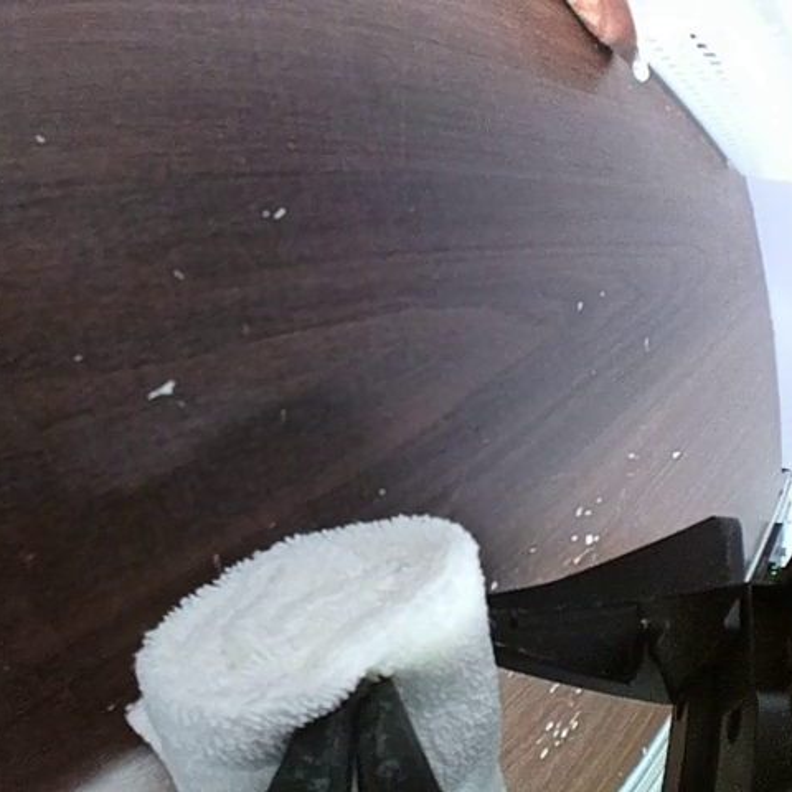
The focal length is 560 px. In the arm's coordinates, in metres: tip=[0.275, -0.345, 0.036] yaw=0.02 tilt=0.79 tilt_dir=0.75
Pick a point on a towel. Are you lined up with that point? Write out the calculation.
Towel: at (261, 652)
Going straight down, the gripper lands at: (273, 653)
Offset right in the picture ≈ -0.018 m
Offset up in the picture ≈ 0.013 m
Picture right, in the arm's axes = (cos(yaw), sin(yaw)) = (cos(0.02), sin(0.02)) = (1.000, 0.020)
Picture up, in the arm's axes = (-sin(yaw), cos(yaw)) = (-0.020, 1.000)
Move = offset right × picture right + offset up × picture up = -0.018 × (1.000, 0.020) + 0.013 × (-0.020, 1.000) = (-0.018, 0.013) m
New position = tip + move = (0.275, -0.345) + (-0.018, 0.013) = (0.257, -0.332) m
Distance to move = √((-0.018)² + 0.013²) = 0.022 m
Lined up (within 0.02 m)? 0.022 ≥ 0.02, so no
